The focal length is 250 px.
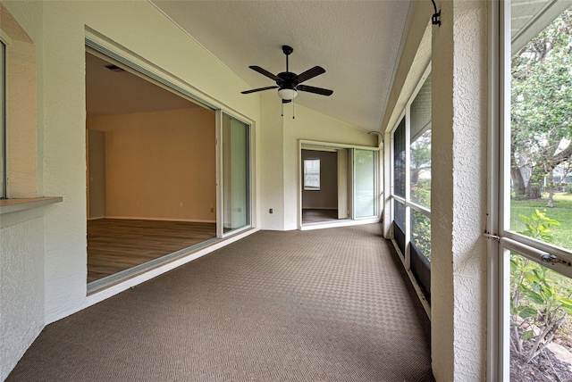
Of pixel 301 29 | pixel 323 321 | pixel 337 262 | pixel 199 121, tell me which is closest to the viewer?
pixel 323 321

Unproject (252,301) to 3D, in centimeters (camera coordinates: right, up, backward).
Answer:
(-29, -95, -214)

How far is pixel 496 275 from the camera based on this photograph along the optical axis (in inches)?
40.2

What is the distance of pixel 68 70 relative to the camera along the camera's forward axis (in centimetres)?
190

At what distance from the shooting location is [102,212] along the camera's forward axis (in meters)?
6.75

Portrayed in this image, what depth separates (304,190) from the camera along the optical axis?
9.95 metres

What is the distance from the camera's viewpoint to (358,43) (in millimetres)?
2695

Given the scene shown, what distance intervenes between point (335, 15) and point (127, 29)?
1.98 meters

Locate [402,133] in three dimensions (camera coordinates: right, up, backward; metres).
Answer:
(1.69, 0.83, -3.60)

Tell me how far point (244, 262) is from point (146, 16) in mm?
2955

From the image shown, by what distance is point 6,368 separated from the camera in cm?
132

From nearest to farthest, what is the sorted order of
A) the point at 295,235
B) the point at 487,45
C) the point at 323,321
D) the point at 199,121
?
the point at 487,45
the point at 323,321
the point at 295,235
the point at 199,121

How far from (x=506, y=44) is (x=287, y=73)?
7.86 ft

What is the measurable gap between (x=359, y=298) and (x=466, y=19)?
2.02 meters

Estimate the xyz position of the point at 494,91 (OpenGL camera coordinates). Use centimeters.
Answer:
(86, 41, -102)

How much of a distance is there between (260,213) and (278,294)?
333 centimetres

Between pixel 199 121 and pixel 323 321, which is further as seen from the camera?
pixel 199 121

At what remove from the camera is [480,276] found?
106 centimetres

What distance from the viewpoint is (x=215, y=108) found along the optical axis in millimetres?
4051

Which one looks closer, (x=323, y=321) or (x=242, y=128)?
(x=323, y=321)

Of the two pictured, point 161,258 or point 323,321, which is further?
point 161,258

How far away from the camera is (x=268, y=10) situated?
8.23 ft

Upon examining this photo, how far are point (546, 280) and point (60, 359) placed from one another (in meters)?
2.36
